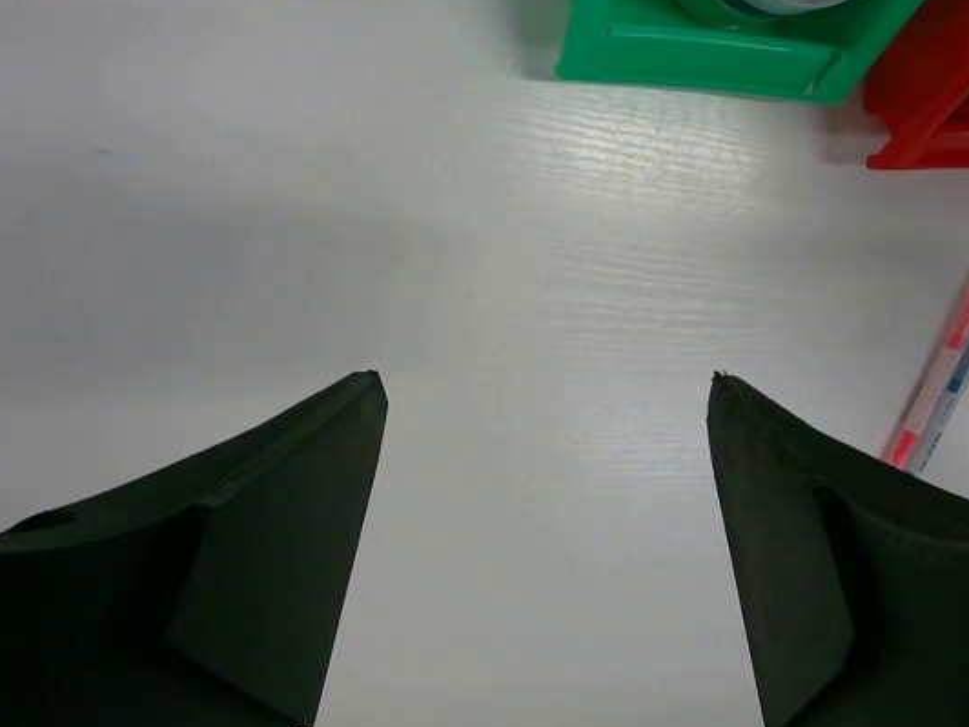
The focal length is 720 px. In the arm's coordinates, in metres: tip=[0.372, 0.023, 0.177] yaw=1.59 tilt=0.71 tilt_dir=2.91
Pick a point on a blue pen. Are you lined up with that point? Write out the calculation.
Blue pen: pixel (968, 363)
Where the gripper would land if lowered straight down: (473, 274)
Offset right in the picture ≈ 0.260 m
Offset up in the picture ≈ -0.060 m
Picture right, in the arm's axes = (cos(yaw), sin(yaw)) = (cos(1.59), sin(1.59)) = (-0.019, 1.000)
Picture up, in the arm's axes = (-sin(yaw), cos(yaw)) = (-1.000, -0.019)
Move = offset right × picture right + offset up × picture up = 0.260 × (-0.019, 1.000) + (-0.060) × (-1.000, -0.019) = (0.055, 0.261) m
New position = tip + move = (0.372, 0.023) + (0.055, 0.261) = (0.427, 0.284) m
Distance to move = √(0.055² + 0.261²) = 0.267 m
Lined up (within 0.02 m)? 0.267 ≥ 0.02, so no
